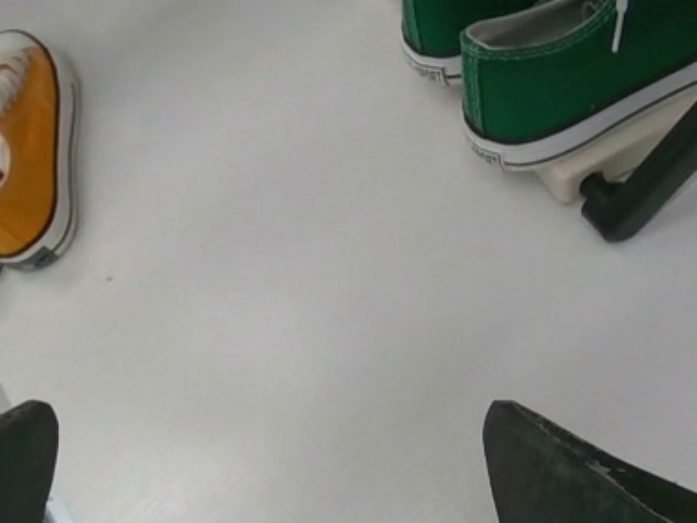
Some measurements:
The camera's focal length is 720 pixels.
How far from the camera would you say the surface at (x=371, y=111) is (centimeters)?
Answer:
49.5 cm
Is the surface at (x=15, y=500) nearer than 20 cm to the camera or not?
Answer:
Yes
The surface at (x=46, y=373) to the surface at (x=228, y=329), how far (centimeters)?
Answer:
13.5 cm
